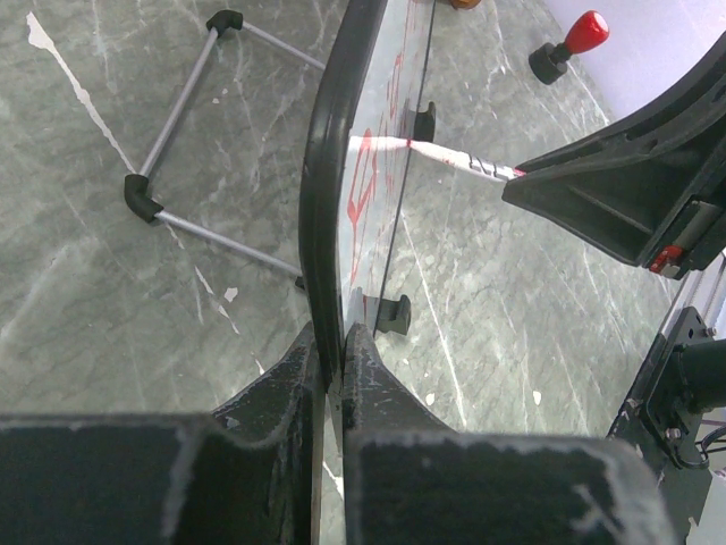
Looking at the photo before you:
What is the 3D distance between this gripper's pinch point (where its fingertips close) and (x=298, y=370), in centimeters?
4.7

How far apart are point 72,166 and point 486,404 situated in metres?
0.285

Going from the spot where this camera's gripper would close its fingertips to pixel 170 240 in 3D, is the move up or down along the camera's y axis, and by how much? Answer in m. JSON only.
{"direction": "up", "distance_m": 0.035}

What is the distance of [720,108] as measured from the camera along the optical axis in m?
0.187

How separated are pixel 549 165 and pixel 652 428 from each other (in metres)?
0.296

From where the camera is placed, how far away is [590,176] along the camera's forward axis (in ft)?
0.807

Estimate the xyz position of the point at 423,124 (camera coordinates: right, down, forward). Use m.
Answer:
(0.045, -0.109, 0.361)

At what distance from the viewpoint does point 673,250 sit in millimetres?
242

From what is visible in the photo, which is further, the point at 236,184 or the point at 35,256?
the point at 236,184

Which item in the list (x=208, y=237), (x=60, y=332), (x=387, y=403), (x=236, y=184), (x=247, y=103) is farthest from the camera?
(x=247, y=103)

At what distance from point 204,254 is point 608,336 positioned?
1.219 ft

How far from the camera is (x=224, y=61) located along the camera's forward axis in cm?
30.7

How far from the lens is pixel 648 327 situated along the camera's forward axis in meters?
0.501

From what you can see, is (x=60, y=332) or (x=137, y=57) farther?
(x=137, y=57)

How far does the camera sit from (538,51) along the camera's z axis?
1.795ft

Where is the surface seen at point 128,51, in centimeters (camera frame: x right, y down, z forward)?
(-13.1, -12.4, 27.2)

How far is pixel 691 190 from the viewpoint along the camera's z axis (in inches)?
8.47

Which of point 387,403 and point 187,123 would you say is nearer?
point 387,403

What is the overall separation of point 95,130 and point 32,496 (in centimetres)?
25.9

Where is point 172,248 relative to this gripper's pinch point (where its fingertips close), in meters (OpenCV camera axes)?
(-0.090, -0.031, 0.100)

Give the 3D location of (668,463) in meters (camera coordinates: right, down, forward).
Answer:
(0.269, 0.169, 0.428)

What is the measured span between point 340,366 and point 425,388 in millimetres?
214

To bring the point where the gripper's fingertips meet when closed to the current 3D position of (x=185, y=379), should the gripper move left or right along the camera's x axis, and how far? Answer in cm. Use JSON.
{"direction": "left", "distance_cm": 7.7}

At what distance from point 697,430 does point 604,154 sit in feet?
1.229

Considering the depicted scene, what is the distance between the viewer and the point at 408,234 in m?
0.349

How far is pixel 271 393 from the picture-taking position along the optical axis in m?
0.091

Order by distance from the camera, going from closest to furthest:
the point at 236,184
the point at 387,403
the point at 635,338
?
1. the point at 387,403
2. the point at 236,184
3. the point at 635,338
